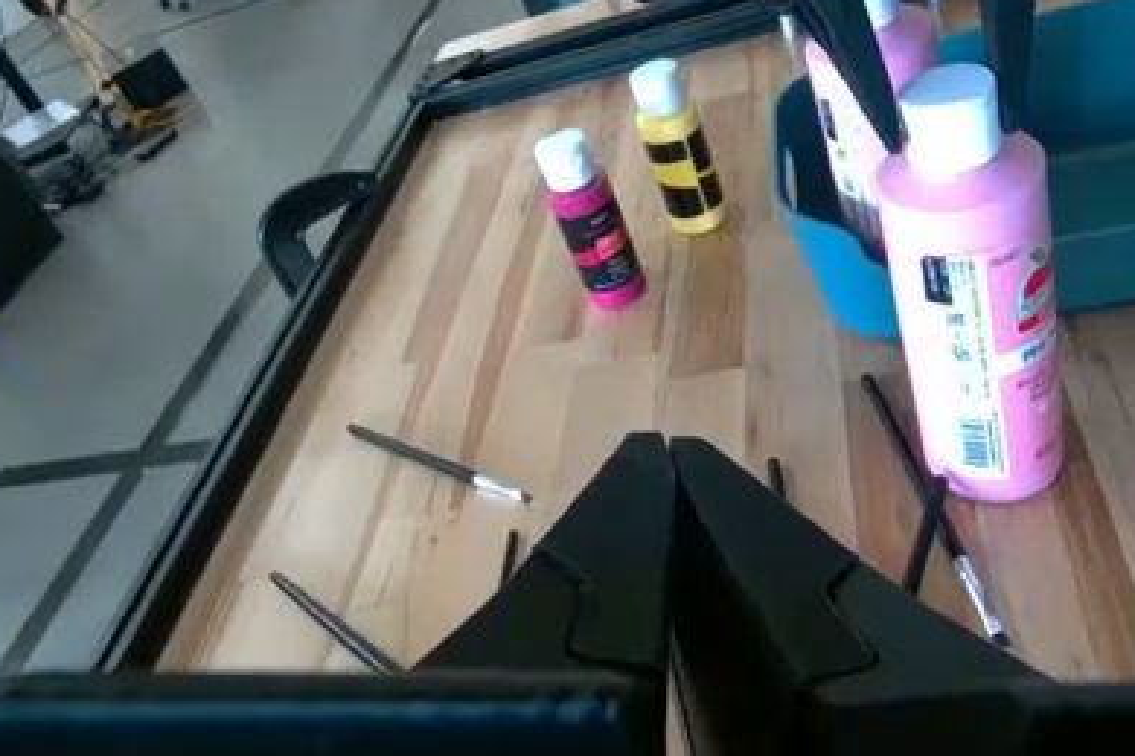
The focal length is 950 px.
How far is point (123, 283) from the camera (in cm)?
298.1
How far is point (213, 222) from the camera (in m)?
3.14
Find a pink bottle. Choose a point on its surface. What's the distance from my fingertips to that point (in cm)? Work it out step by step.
Where the fingertips would meet: pixel (672, 498), depth ≈ 11.0 cm
Pink bottle: pixel (964, 178), depth ≈ 27.1 cm
Ahead = object depth − fingertip depth = 27.1 − 11.0 = 16.1 cm
Right of the fingertips ≈ 9.9 cm
Down from the fingertips ≈ -6.4 cm
Distance = √(ahead² + right² + down²) = √(16.1² + 9.9² + (-6.4)²) = 20.0 cm
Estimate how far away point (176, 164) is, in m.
3.68
